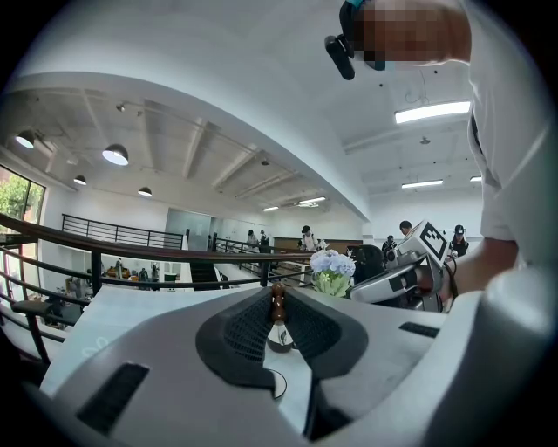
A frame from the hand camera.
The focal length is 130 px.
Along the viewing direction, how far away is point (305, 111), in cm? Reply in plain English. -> 182 centimetres from the camera.
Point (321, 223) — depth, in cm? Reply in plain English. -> Approximately 542 centimetres.
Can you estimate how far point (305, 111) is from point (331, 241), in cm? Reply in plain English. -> Somewhere around 455 centimetres.
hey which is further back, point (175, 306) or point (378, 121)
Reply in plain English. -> Looks like point (378, 121).
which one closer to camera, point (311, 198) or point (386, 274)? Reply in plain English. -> The nearer one is point (386, 274).
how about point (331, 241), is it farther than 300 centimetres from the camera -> Yep
